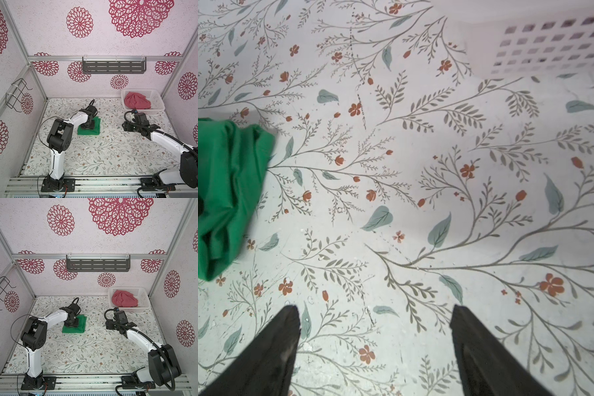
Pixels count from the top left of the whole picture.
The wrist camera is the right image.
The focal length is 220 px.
<question>Operator question: how far should I jog the arm left/right and up/down to center on the basket at [575, 45], in cm? Answer in a sentence.</question>
<answer>Lining up the fingers on the basket at [575, 45] means moving them 14.2 centimeters right and 10.4 centimeters up.</answer>
<question>How much farther forward along the tool axis is the basket at [575, 45] than the fingertips, in cm? Answer in a sentence.</question>
<answer>The approach depth from the fingertips to the basket at [575, 45] is about 11.8 centimeters.</answer>
